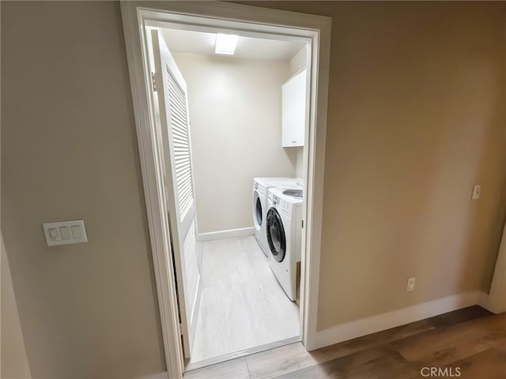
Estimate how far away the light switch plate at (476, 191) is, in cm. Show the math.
Edges: (477, 184), (475, 199)
Physical size: about 11.5 cm
Apparent size = sqrt((477 - 475)^2 + (199 - 184)^2) = 15 px
Focal length: about 210 px
Depth = focal length * physical size / apparent size = 210 * 11.5 / 15 = 161.0 cm
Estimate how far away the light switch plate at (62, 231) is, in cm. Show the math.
Edges: (44, 235), (86, 230)
Physical size: about 19.3 cm
Apparent size = sqrt((86 - 44)^2 + (235 - 230)^2) = 42 px
Depth = focal length * physical size / apparent size = 210 * 19.3 / 42 = 96.5 cm
